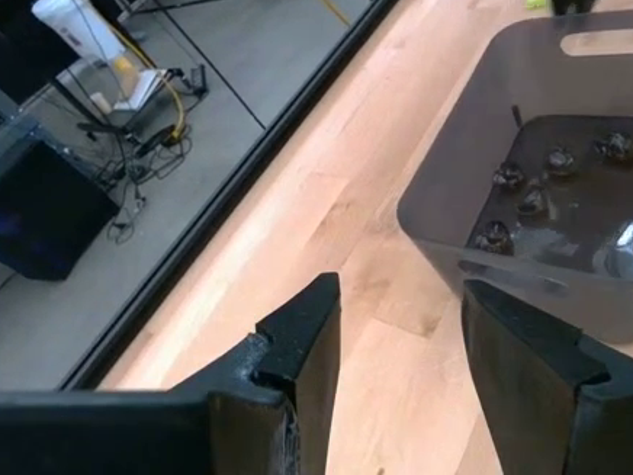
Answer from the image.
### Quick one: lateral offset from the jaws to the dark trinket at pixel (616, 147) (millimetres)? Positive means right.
168

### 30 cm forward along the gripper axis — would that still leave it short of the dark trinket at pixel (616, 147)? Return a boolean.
false

